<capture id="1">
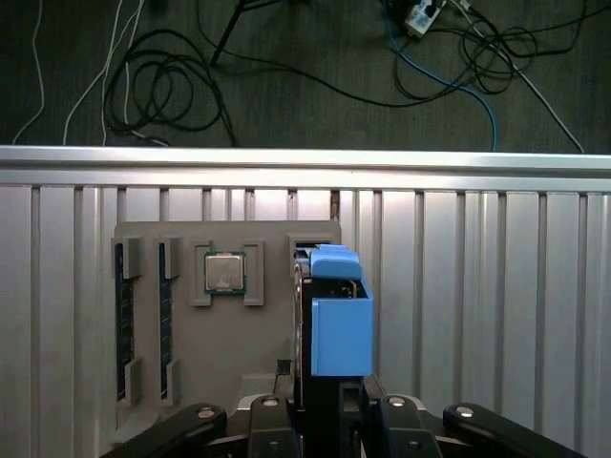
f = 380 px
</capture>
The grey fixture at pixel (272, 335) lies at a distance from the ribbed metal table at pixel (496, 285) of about 22 centimeters.
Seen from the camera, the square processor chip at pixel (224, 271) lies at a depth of 33 centimeters.
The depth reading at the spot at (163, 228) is 34 centimeters.
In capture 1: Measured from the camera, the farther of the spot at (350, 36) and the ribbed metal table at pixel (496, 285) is the spot at (350, 36).
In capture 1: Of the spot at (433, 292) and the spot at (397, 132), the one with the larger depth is the spot at (397, 132).
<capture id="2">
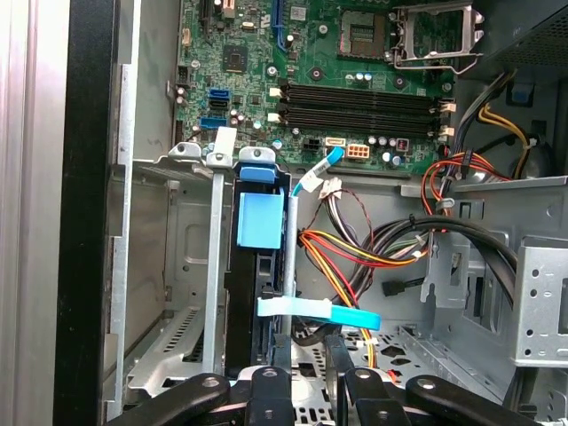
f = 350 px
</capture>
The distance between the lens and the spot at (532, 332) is 17 centimeters.
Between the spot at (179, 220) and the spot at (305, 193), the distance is 12 centimeters.
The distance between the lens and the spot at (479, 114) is 30 centimeters.
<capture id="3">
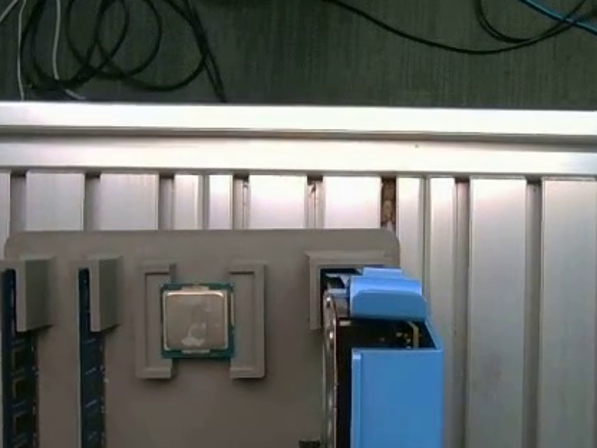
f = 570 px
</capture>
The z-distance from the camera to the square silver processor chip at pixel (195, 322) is 29 centimeters.
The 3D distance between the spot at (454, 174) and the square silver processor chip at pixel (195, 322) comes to 16 centimeters.
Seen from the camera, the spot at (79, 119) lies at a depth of 32 centimeters.
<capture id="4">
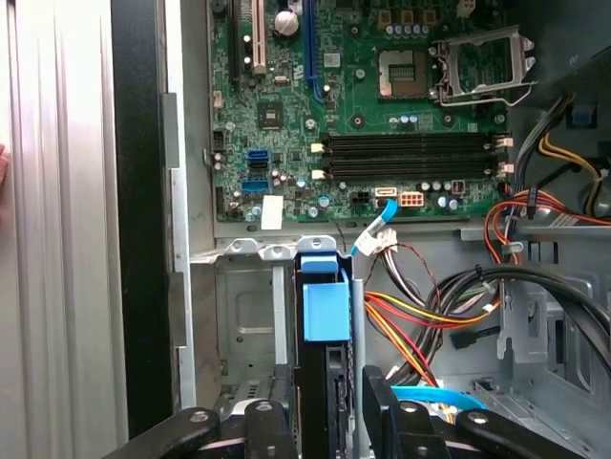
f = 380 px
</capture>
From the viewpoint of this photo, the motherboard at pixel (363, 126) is 31 centimeters away.
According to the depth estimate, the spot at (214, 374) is 29 centimeters from the camera.
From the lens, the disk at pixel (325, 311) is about 17 centimeters away.
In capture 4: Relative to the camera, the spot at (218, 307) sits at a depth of 32 centimeters.
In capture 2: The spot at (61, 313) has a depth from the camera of 15 centimeters.
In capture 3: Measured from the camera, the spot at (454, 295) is 30 centimeters away.
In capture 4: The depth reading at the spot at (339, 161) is 30 centimeters.
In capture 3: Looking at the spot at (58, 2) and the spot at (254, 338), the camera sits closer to the spot at (254, 338).
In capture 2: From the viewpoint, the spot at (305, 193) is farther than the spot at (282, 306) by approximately 16 centimeters.
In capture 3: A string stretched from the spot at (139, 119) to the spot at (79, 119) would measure 3 centimeters.
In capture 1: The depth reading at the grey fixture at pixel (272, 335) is 35 centimeters.
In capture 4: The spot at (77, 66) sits 32 centimeters from the camera.
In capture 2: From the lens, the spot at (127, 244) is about 16 centimeters away.
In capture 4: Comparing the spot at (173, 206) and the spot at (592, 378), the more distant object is the spot at (592, 378).
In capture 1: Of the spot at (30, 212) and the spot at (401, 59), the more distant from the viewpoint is the spot at (401, 59).
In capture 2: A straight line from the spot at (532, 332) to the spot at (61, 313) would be 22 centimeters long.
